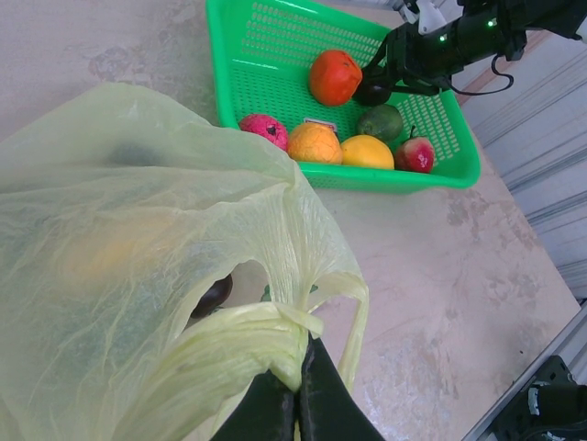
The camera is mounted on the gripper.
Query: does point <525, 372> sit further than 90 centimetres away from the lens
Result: No.
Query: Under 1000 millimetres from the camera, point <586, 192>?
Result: Yes.
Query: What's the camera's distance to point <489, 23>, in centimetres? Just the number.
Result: 38.5
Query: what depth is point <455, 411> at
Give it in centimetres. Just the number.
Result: 43.4
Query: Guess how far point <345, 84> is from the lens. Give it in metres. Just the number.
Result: 0.498
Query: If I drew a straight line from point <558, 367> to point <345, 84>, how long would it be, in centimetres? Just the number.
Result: 52.8
